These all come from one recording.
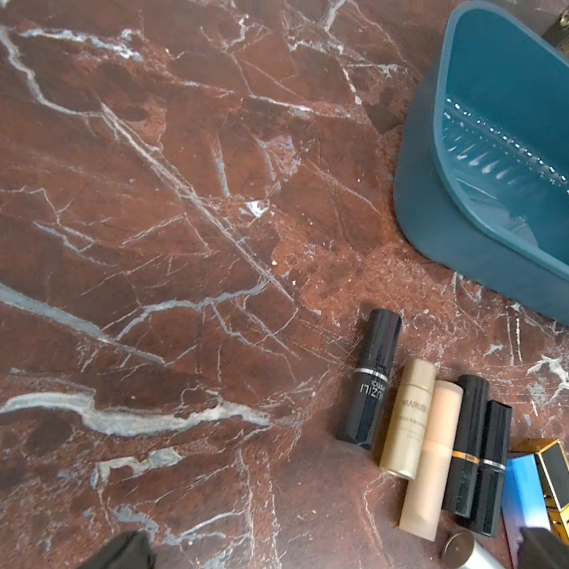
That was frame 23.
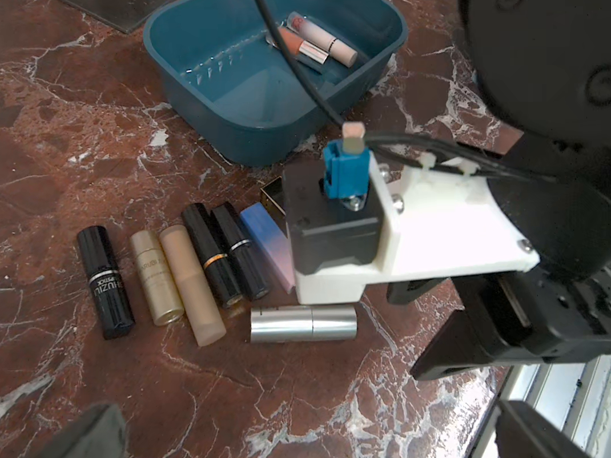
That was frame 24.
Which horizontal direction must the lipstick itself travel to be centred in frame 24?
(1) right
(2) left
(1) right
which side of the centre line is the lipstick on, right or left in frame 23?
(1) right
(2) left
(1) right
